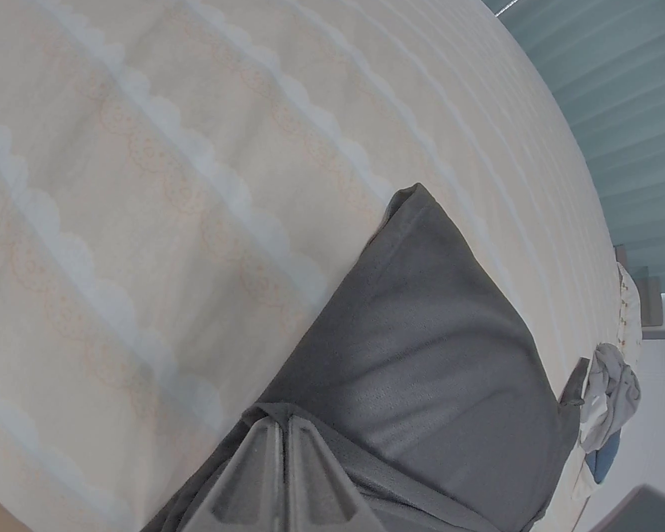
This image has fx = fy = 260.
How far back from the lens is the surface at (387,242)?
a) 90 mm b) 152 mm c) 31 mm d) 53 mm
b
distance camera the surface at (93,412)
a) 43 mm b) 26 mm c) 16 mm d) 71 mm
d
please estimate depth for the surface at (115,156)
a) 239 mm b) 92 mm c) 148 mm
b
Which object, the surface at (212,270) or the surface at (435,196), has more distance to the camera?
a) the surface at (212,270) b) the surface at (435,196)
b
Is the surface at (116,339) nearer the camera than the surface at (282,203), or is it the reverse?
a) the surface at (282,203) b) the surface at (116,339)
b
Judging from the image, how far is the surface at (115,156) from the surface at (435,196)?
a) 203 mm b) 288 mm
a
